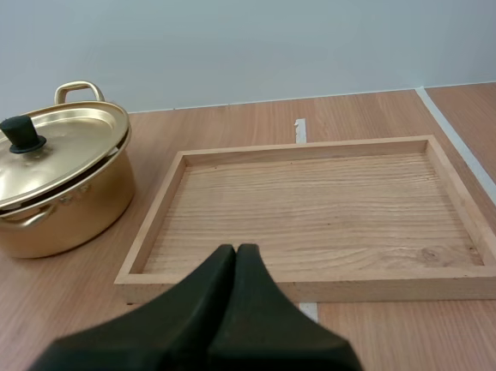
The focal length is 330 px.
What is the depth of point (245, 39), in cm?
41.9
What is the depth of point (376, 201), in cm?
28.2
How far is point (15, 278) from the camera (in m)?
0.270
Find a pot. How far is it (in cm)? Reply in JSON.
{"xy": [65, 176], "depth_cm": 24.8}
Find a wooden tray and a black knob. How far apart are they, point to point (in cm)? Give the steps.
Wooden tray: pixel (367, 220), depth ≈ 26.7 cm
Black knob: pixel (18, 128), depth ≈ 27.1 cm
Difference in the image plane ≈ 29.5 cm
Depth difference = 27.1 - 26.7 = 0.4 cm
Distance = √(difference in the image plane² + depth difference²) = √(29.5² + 0.4²) = 29.5 cm
